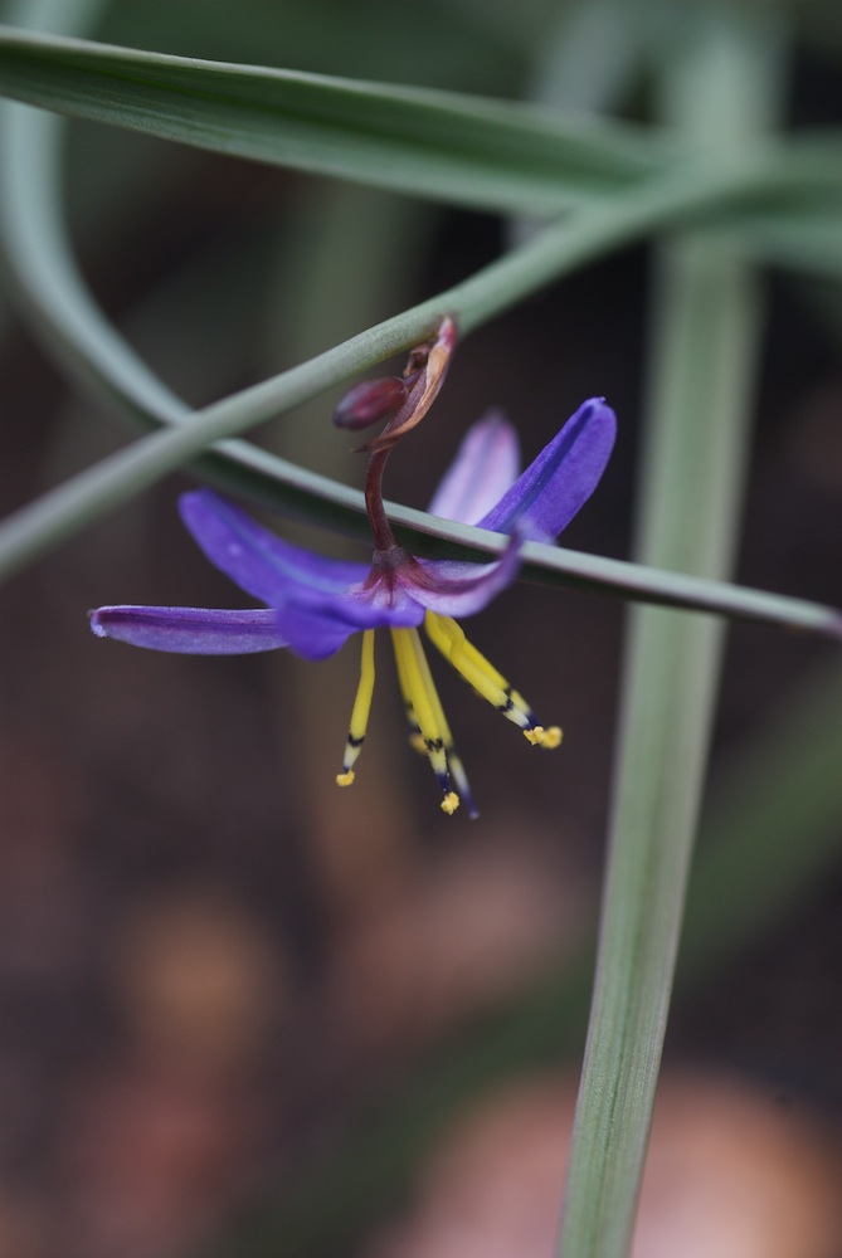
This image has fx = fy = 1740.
Q: Tell me if the purple flower would slide into a 30 mm opening without touching the sides.
A. Yes
B. No
A: A.
Q: Please compute the straight-line distance between the yellow stamen at <428, 716> and the purple flower at <389, 576>. Use millimeters.
A: 6 mm.
Q: What's the depth of the blue-purple petal at <191, 629> in this frame?
A. 65 mm
B. 118 mm
A: A.
Q: Based on this photo, what's the distance between the yellow anther at <359, 711> and the blue-purple petal at <191, 629> in millimeters?
A: 8 mm.
